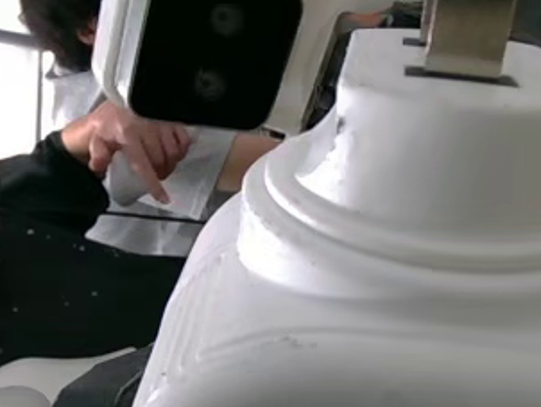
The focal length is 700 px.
Input: Pick the farther one: the person at <103, 126> or point <223, 119>. Answer in a sentence.
Output: The person at <103, 126> is further away.
Input: Pick the nearer of point <488, 307> and point <244, 124>. Answer in a sentence.
Output: Point <488, 307> sits closer.
Input: In this picture, how far from the camera is point <260, 361>? Answer in a sentence.
Output: It's roughly 58 mm from the lens.
Input: How far away from the viewer does point <455, 208> sit? Answer in a sentence.
Output: That's 60 mm.
